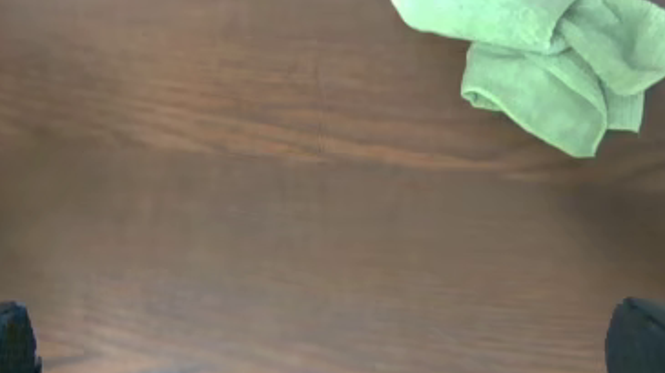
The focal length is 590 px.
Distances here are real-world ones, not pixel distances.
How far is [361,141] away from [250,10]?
0.186 m

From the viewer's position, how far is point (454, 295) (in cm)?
47.7

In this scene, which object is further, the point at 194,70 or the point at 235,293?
the point at 194,70

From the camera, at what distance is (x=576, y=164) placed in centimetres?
51.2

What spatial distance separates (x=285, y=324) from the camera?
474mm

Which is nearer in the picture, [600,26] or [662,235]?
[662,235]

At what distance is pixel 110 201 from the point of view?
517 millimetres

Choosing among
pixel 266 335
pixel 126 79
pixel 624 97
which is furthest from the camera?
pixel 126 79

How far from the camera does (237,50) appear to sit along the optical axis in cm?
57.0

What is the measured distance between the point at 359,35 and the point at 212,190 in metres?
0.208

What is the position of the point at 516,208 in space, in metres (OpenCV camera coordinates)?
(0.153, 0.017, 0.501)

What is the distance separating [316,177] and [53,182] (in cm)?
23.7

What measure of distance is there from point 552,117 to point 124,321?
0.397m

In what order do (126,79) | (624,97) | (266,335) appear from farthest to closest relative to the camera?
(126,79), (624,97), (266,335)

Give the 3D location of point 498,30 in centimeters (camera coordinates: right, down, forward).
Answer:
(14.6, -13.9, 51.7)

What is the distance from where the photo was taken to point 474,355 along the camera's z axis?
46.0 cm

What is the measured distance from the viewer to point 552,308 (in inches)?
18.54

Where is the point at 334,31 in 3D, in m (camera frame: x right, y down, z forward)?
(0.002, -0.153, 0.573)

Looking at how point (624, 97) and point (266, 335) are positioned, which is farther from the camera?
point (624, 97)

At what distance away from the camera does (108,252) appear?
1.643 feet

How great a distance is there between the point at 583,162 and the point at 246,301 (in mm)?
306

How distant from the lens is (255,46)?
0.571m

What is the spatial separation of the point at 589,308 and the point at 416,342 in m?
0.136
